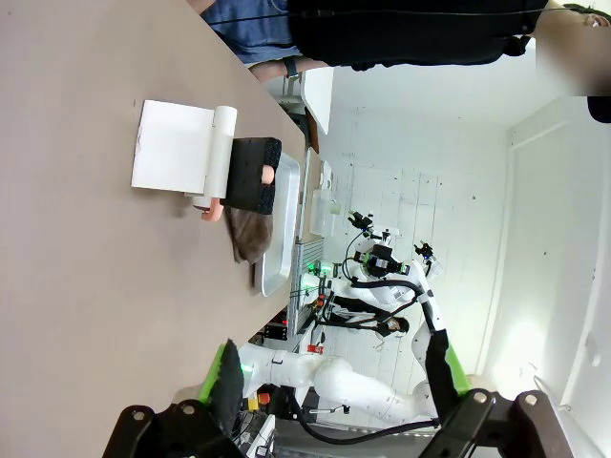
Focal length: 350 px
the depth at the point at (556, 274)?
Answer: 2220 millimetres
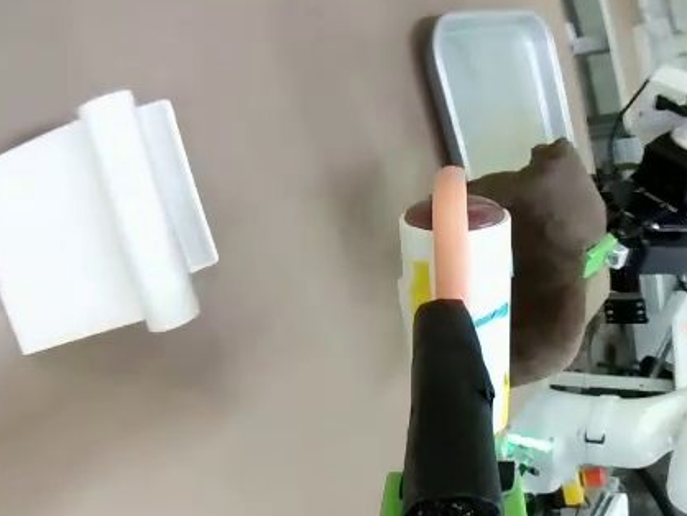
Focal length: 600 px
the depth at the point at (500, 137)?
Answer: 674 millimetres
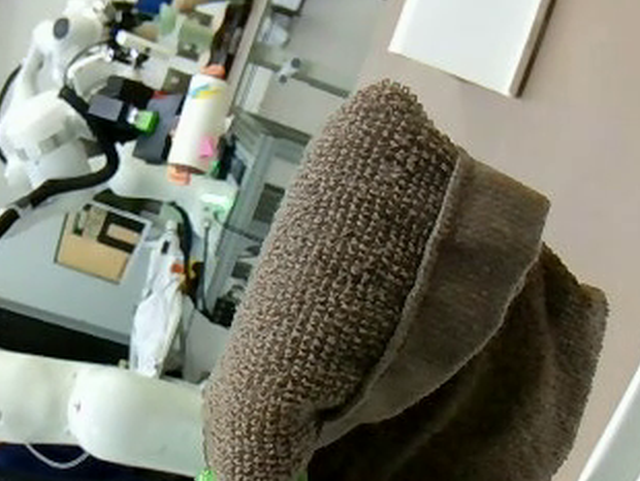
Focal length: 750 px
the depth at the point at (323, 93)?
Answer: 3187 millimetres
